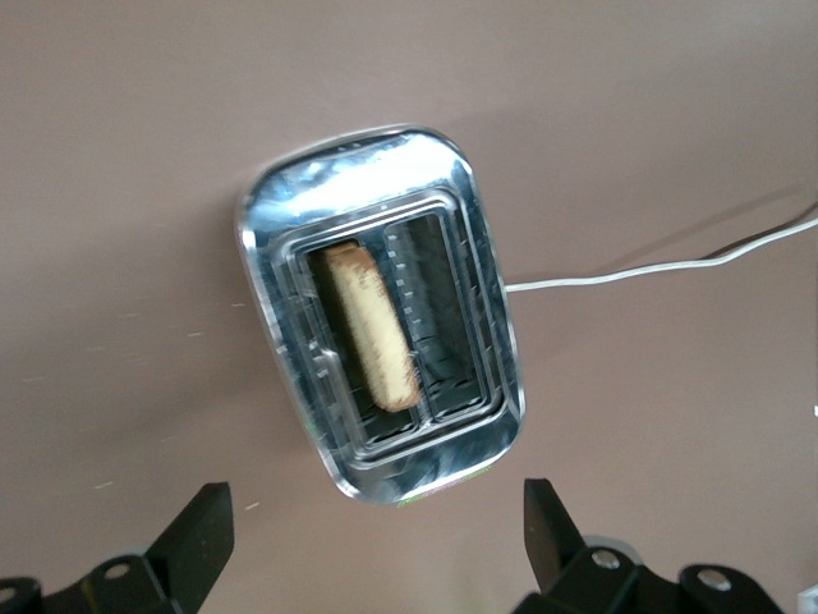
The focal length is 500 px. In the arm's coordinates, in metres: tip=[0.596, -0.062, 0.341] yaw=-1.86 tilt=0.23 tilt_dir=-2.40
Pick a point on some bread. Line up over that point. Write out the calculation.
Bread: at (371, 328)
Where the gripper would land: (342, 344)
Error right in the image ≈ 0.017 m
Error up in the image ≈ 0.014 m
Image right, in the arm's axes = (cos(yaw), sin(yaw)) = (cos(-1.86), sin(-1.86)) = (-0.285, -0.958)
Image up, in the arm's axes = (-sin(yaw), cos(yaw)) = (0.958, -0.285)
Move = error right * image right + error up * image up = 0.017 * (-0.285, -0.958) + 0.014 * (0.958, -0.285) = (0.009, -0.020) m
Target = tip + move = (0.596, -0.062) + (0.009, -0.020) = (0.605, -0.082) m
Distance to move = sqrt(0.009^2 + (-0.020)^2) = 0.022 m
Lined up before moving (within 0.02 m)? 0.022 >= 0.02, so no
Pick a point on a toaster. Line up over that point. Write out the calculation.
Toaster: at (371, 161)
Where the gripper would land: (342, 344)
Error right in the image ≈ 0.020 m
Error up in the image ≈ 0.114 m
Image right, in the arm's axes = (cos(yaw), sin(yaw)) = (cos(-1.86), sin(-1.86)) = (-0.285, -0.958)
Image up, in the arm's axes = (-sin(yaw), cos(yaw)) = (0.958, -0.285)
Move = error right * image right + error up * image up = 0.020 * (-0.285, -0.958) + 0.114 * (0.958, -0.285) = (0.104, -0.052) m
Target = tip + move = (0.596, -0.062) + (0.104, -0.052) = (0.700, -0.114) m
Distance to move = sqrt(0.104^2 + (-0.052)^2) = 0.116 m
Lined up before moving (within 0.02 m)? 0.116 >= 0.02, so no
